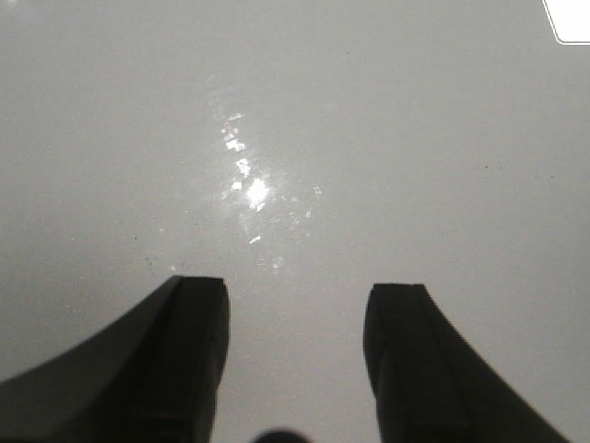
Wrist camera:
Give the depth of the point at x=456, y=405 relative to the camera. Somewhere near 7.7cm.
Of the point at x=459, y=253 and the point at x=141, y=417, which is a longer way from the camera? It would be the point at x=459, y=253.
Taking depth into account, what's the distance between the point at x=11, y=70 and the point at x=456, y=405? I get 40.3cm.
